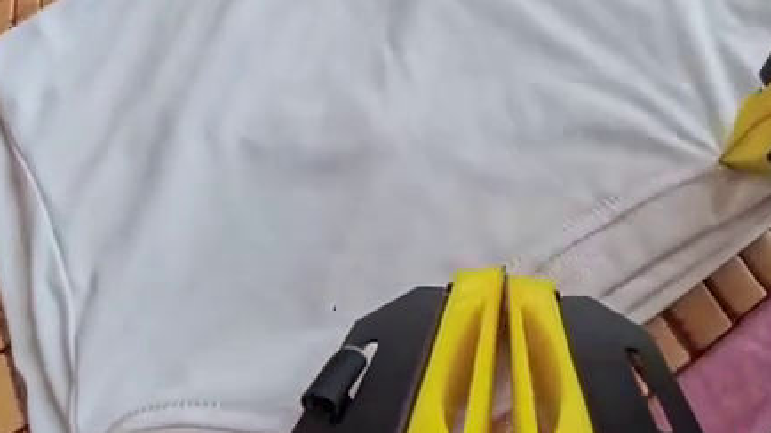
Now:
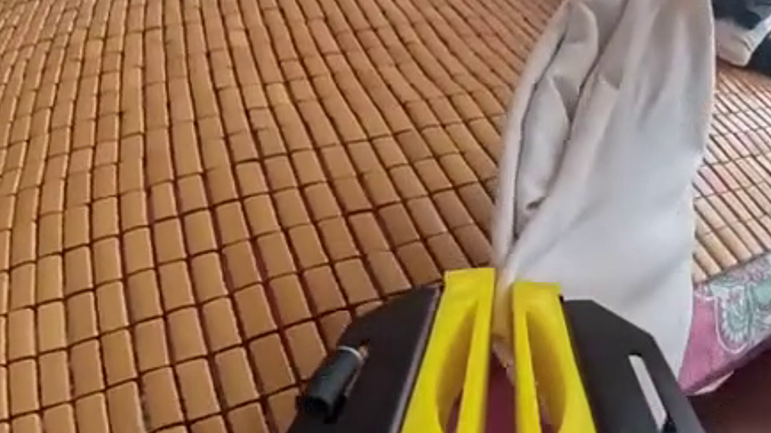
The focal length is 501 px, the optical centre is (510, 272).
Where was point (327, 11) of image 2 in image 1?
out of view
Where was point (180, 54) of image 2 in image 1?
out of view
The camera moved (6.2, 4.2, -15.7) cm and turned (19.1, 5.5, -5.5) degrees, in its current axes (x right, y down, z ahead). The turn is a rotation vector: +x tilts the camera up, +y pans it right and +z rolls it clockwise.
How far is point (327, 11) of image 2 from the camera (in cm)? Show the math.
In image 1: out of view, so can't triangulate
Estimated depth ≈ 58.7 cm
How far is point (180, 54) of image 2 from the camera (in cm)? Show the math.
In image 1: out of view, so can't triangulate
Estimated depth ≈ 47.5 cm
